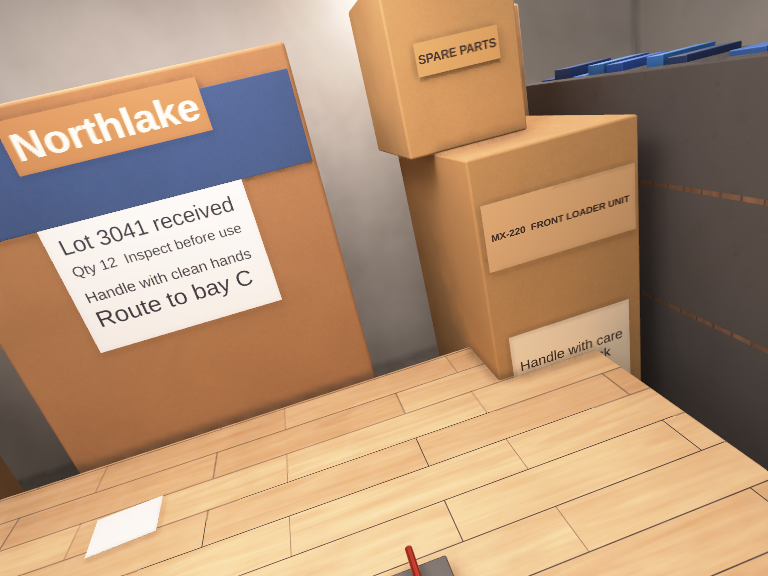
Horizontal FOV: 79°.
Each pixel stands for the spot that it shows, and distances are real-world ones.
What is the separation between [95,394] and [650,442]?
5.327 ft

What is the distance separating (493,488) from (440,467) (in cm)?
15.2

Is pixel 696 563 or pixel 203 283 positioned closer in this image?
pixel 696 563

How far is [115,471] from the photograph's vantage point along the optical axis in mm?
1514

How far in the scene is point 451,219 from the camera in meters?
1.49

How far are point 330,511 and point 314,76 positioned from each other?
2026 mm

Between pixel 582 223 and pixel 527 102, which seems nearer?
pixel 582 223

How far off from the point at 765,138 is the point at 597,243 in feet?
1.50

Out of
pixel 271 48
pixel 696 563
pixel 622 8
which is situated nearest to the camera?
pixel 696 563

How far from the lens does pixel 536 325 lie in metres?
1.46

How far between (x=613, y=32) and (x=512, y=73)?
1.68 metres

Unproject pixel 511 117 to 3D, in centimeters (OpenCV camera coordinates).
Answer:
(40.3, -53.9, 147.8)

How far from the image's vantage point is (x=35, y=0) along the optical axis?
2.02 metres

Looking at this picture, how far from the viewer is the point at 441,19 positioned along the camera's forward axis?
4.387ft

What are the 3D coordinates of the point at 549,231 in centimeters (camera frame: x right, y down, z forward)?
(47.9, -16.4, 135.3)

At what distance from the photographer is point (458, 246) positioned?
150.1 cm

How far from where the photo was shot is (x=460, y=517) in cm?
107.1

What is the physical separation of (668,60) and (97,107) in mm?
1594

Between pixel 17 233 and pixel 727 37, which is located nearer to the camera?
pixel 17 233

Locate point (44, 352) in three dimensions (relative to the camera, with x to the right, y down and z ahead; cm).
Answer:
(-103.7, 19.7, 142.7)

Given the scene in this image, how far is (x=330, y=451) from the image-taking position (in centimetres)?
137.2

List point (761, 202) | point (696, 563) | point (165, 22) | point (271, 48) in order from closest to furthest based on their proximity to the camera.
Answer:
point (696, 563) → point (761, 202) → point (271, 48) → point (165, 22)

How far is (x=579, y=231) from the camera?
4.513 ft
